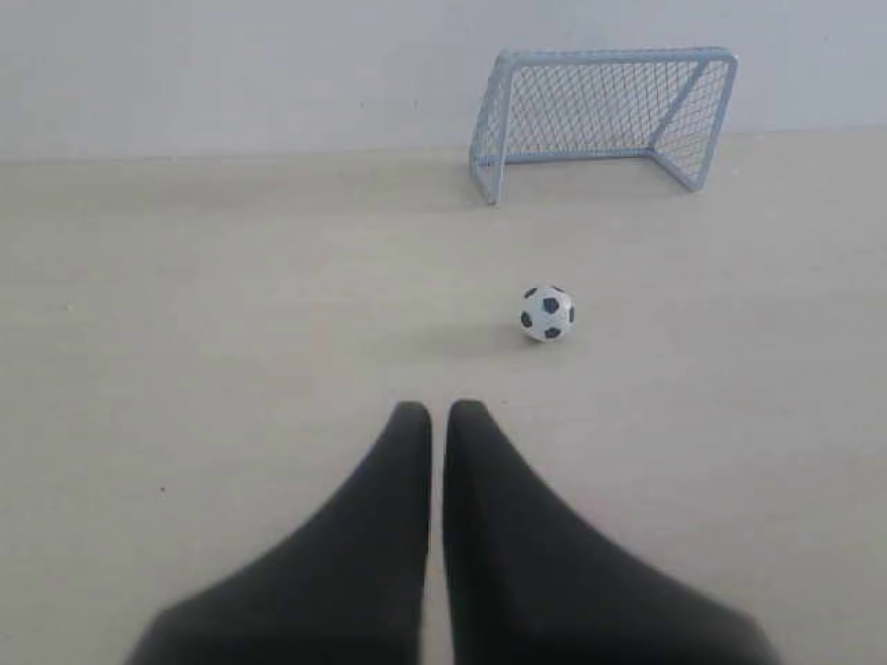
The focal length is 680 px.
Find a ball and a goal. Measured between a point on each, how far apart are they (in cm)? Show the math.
Ball: pixel (548, 312), depth ≈ 41.0 cm
Goal: pixel (603, 117), depth ≈ 66.8 cm
Offset in the image plane ≈ 20.9 cm
Depth offset = 66.8 - 41.0 = 25.8 cm
Total distance = √(offset in the image plane² + depth offset²) = √(20.9² + 25.8²) = 33.2 cm
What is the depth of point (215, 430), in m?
0.362
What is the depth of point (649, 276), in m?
0.503
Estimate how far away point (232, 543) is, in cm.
30.7
